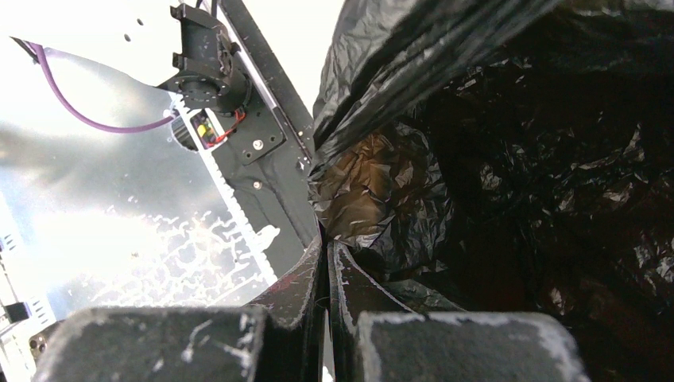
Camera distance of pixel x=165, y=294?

0.48m

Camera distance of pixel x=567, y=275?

0.31m

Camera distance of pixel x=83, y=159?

0.53m

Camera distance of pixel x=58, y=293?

0.53m

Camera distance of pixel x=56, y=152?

0.54m

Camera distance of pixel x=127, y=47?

0.29m

